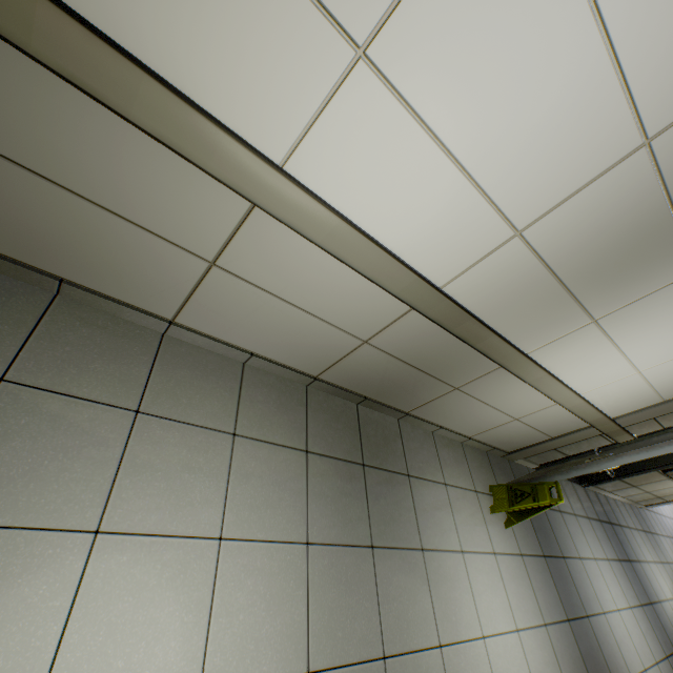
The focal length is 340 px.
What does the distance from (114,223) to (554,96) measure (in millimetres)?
1691

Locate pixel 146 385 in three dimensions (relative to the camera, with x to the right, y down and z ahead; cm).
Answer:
(-95, 25, 169)

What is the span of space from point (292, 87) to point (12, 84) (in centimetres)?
84

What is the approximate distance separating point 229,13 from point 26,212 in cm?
109

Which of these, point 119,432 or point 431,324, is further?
point 431,324

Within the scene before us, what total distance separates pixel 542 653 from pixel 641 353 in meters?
2.44

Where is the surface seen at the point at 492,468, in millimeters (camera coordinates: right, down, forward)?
(1703, 1439, 3670)

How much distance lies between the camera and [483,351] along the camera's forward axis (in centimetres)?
218

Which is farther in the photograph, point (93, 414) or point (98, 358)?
point (98, 358)

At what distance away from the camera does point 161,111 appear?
1046 millimetres

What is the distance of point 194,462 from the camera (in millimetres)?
1649

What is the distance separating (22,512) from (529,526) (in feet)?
13.7

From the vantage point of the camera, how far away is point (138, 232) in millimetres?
1419

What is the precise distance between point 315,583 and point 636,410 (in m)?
3.32

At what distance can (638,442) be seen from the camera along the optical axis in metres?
3.55

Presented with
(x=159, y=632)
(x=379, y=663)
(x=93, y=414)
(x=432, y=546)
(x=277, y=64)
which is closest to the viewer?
(x=277, y=64)

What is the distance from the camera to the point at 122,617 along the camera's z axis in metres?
1.21

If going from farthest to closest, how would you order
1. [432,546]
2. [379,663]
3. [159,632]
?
[432,546] → [379,663] → [159,632]

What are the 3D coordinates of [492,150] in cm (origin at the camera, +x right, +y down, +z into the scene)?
(58, -69, 124)

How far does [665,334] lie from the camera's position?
2238 mm

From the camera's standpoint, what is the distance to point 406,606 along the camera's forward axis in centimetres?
203

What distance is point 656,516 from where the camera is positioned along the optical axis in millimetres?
7773

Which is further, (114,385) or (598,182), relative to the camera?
(114,385)
